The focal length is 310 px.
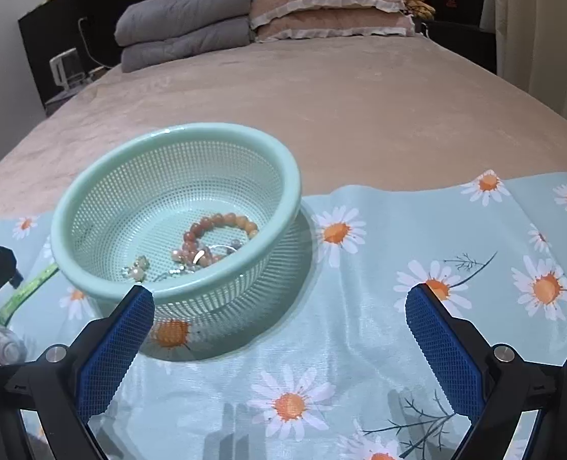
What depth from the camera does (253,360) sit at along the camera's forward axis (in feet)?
0.669

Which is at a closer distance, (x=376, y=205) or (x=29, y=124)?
(x=376, y=205)

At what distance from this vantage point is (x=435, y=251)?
241mm

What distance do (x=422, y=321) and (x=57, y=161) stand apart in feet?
2.131

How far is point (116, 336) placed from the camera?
3.21 inches

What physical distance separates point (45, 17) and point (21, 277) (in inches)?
84.05

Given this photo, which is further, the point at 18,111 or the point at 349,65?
the point at 18,111

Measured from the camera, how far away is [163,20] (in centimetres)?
102.9

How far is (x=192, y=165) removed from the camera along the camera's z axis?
0.322 meters

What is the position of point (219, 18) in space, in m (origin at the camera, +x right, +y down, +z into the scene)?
(-0.260, -0.865, 1.055)

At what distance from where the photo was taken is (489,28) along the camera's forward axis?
1.156 metres

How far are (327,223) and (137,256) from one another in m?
0.182

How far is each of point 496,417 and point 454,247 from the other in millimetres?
220

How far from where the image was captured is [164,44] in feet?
3.588

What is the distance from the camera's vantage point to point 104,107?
2.345 feet

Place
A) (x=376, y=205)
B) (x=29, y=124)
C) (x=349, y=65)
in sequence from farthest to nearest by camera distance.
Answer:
(x=29, y=124) > (x=349, y=65) > (x=376, y=205)

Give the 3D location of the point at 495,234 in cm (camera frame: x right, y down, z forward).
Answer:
(19.3, 0.9, 23.9)

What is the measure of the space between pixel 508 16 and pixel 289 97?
4.133ft

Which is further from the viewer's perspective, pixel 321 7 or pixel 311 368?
pixel 321 7

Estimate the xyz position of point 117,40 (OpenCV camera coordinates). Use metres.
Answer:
(-0.741, -0.826, 1.065)

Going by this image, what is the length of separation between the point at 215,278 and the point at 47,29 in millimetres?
2300

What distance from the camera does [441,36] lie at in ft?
3.745

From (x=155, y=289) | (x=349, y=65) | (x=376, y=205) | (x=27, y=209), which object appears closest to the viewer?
(x=155, y=289)
